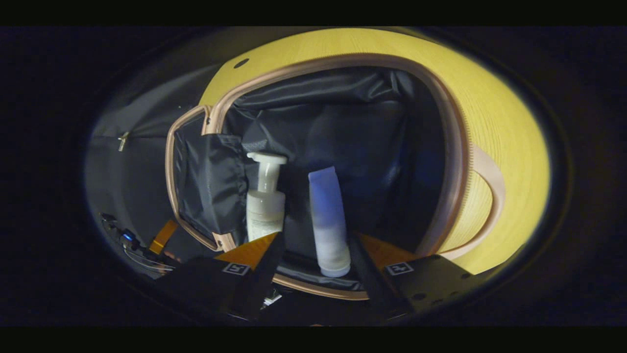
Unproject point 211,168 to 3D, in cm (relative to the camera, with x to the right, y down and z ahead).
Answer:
(-12.4, -2.7, 14.4)

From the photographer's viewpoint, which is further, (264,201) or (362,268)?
(264,201)

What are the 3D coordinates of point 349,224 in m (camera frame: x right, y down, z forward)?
(0.042, 0.047, 0.163)

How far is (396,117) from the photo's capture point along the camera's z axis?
120 mm

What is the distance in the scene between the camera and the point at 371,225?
15.6 cm

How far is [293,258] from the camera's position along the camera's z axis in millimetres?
185

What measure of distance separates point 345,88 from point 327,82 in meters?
0.02

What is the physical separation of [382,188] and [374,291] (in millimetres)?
115

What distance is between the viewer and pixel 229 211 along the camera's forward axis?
16.7 centimetres

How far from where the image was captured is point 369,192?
0.490ft

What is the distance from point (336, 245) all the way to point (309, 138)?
0.438 ft

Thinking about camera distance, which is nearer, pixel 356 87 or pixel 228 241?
pixel 356 87

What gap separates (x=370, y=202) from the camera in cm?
15.2

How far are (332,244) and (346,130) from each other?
13.3 cm

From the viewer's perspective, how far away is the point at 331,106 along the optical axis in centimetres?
13.9

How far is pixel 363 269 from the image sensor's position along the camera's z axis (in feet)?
0.31

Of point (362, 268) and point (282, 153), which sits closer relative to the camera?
point (362, 268)

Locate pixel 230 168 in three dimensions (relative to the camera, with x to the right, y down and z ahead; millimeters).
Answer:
(-103, -28, 162)

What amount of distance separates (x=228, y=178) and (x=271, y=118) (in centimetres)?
10.1

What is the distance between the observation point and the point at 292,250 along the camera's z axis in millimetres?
188

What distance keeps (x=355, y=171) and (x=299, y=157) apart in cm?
6.5
